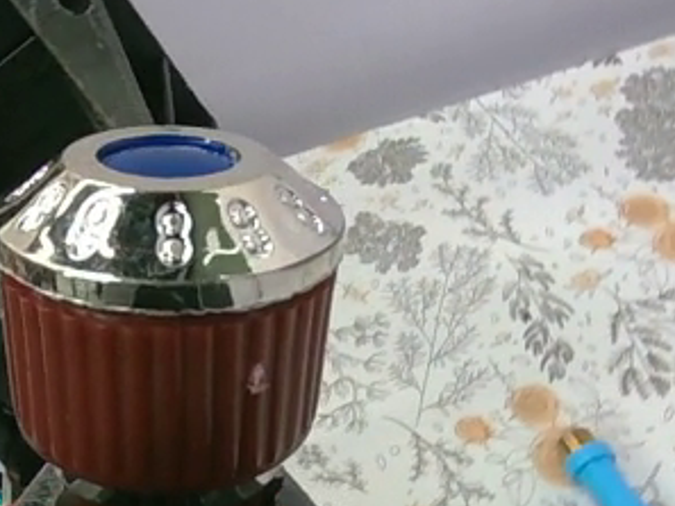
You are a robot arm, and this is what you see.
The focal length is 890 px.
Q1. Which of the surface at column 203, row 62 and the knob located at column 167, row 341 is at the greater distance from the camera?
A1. surface at column 203, row 62

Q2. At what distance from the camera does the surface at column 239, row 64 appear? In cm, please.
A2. 77.9

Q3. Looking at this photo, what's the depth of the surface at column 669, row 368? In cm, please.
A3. 55.9

